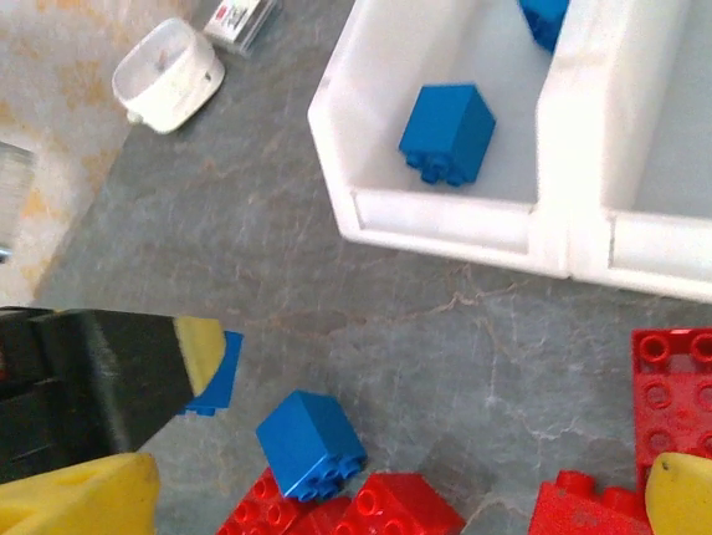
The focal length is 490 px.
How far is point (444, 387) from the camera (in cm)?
23.2
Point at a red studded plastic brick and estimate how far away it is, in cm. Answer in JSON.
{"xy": [399, 528], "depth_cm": 17.9}
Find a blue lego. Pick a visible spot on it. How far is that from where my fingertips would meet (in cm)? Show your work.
Where the fingertips would meet: pixel (404, 477), depth ≈ 9.3 cm
Blue lego: pixel (449, 131), depth ≈ 23.4 cm
Ahead = object depth − fingertip depth = 23.4 − 9.3 = 14.1 cm
Right of the fingertips ≈ 2.2 cm
Down from the fingertips ≈ -11.4 cm
Straight-line distance = √(ahead² + right² + down²) = √(14.1² + 2.2² + (-11.4)²) = 18.3 cm
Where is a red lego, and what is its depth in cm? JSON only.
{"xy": [686, 395], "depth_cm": 16.3}
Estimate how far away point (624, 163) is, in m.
0.181
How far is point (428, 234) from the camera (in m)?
0.222
